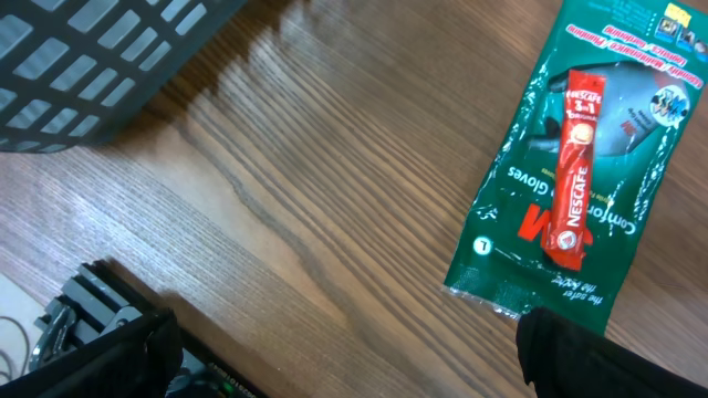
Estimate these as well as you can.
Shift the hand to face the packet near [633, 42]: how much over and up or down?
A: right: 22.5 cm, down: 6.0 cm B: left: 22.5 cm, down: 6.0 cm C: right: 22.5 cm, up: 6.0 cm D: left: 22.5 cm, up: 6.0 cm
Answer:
C
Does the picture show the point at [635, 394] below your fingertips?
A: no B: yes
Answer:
B
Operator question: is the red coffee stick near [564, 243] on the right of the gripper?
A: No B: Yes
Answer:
B
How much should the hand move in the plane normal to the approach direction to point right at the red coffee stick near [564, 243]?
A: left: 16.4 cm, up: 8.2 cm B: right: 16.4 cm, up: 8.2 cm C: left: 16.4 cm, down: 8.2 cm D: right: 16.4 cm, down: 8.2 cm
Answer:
D
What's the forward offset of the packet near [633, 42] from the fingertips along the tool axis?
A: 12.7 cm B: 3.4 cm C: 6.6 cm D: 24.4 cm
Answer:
D
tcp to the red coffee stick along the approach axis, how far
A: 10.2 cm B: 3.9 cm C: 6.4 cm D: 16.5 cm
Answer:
D
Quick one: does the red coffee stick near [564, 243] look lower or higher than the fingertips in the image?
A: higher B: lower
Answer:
A
